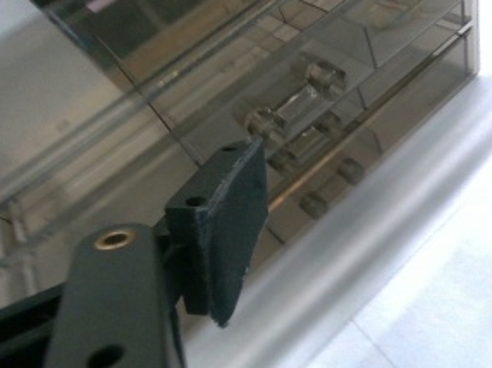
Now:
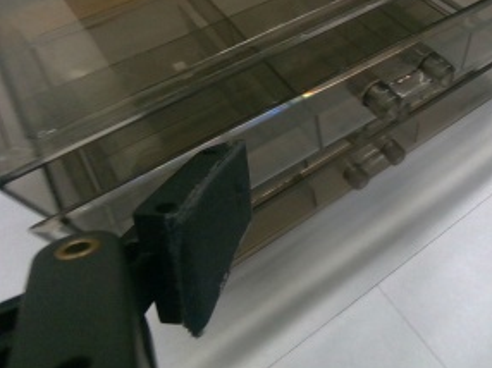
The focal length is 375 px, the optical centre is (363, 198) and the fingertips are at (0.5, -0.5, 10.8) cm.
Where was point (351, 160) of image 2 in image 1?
[307, 188]
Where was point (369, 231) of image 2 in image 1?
[340, 260]
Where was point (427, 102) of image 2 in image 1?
[372, 109]
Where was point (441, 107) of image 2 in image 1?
[398, 109]
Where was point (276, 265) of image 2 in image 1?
[249, 313]
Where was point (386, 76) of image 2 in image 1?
[272, 99]
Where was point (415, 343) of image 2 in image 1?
out of view
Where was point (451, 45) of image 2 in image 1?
[350, 45]
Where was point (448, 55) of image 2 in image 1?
[337, 58]
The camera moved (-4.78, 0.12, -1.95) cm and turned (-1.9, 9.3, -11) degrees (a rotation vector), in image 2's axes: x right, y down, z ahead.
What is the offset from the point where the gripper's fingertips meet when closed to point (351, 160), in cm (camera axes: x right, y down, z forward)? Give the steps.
Same point in image 1: (307, 188)
Lens distortion: small
Corrected for the turn = (307, 188) rotated by (1.9, -9.3, 11) degrees = (247, 158)
Disparity in x = 247 - 351 = -104 px
Pixels from centre = 247 - 363 = -116 px
Depth = (focal length * move right - pixels from centre * move ahead) / disparity = (375 * (-4.78) - (-116) * (-1.95)) / (-104) = (-1792.5 - 226.2) / (-104) = -2018.7 / (-104) = 19.4 cm
Right of the camera = (x - centre x) * depth / focal length = (351 - 363) * 19.4 / 375 = -0.6 cm
Down from the camera = (y - centre y) * depth / focal length = (160 - 198) * 19.4 / 375 = -2.0 cm
Offset = (right, down, depth) - fingertips = (-0.6, -2.0, 19.4) - (0.5, -0.5, 10.8) = (-1.1, -1.5, 8.6) cm
Between the fingers? no
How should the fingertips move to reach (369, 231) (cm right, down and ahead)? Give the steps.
Same point in image 1: (340, 260)
Lens distortion: small
Corrected for the turn = (340, 260) rotated by (1.9, -9.3, 11) degrees = (268, 237)
Disparity in x = 268 - 369 = -101 px
Pixels from centre = 268 - 363 = -95 px
Depth = (focal length * move right - pixels from centre * move ahead) / disparity = (375 * (-4.78) - (-95) * (-1.95)) / (-101) = (-1792.5 - 185.25) / (-101) = -1977.75 / (-101) = 19.6 cm
Right of the camera = (x - centre x) * depth / focal length = (369 - 363) * 19.6 / 375 = 0.3 cm
Down from the camera = (y - centre y) * depth / focal length = (231 - 198) * 19.6 / 375 = 1.7 cm
Offset = (right, down, depth) - fingertips = (0.3, 1.7, 19.6) - (0.5, -0.5, 10.8) = (-0.2, 2.2, 8.8) cm
Between the fingers? no
